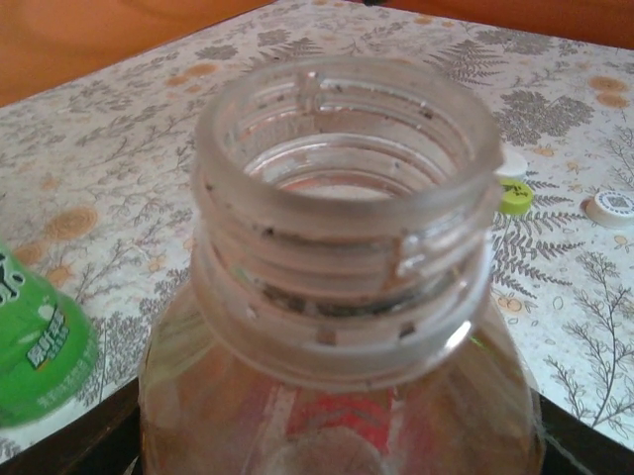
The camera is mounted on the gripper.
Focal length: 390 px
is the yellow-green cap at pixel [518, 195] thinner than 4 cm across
Yes

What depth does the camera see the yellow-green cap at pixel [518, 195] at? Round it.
29 cm

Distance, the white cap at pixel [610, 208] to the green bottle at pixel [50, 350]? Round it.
36 cm

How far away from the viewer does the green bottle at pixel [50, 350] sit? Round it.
18 cm

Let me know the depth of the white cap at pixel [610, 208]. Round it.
27 cm

